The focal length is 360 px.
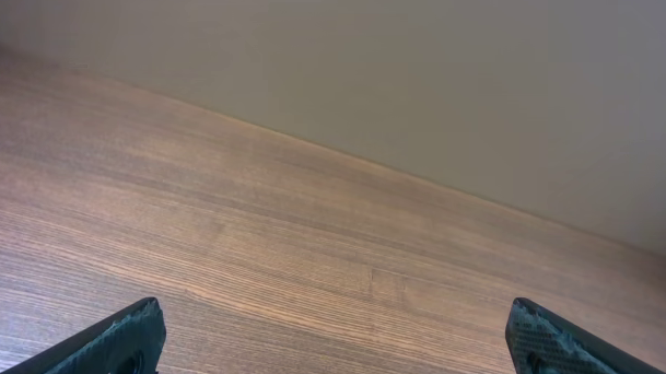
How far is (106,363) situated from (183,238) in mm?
279

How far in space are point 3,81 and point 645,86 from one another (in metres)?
0.89

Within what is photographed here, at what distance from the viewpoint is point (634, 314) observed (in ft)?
1.57

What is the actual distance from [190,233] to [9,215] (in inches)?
5.54

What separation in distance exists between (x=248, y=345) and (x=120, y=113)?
39.1 centimetres

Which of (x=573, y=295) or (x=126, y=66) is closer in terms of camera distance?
(x=573, y=295)

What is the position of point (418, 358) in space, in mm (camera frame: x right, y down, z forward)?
(74, 148, 304)

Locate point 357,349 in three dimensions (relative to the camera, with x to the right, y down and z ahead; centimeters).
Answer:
(2.0, 13.5, 29.2)

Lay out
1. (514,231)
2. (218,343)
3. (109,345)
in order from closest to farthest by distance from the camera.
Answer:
(109,345) → (218,343) → (514,231)

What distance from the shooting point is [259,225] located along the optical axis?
15.19 inches

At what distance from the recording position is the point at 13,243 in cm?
27.5

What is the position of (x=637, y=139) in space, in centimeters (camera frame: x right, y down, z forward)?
(49.2, -7.7, 56.1)

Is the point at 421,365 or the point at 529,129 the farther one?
the point at 529,129

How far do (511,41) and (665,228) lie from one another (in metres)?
0.50

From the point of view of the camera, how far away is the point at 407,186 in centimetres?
58.9

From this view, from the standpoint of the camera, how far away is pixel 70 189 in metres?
0.34

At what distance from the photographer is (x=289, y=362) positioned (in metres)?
0.26

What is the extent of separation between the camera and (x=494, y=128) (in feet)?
1.87

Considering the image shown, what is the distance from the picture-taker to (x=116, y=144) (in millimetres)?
425

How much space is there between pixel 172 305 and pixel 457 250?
0.35 m

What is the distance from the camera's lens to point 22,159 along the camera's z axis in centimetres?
35.5

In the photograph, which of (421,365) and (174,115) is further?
(174,115)

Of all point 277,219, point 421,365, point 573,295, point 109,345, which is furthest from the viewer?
point 573,295
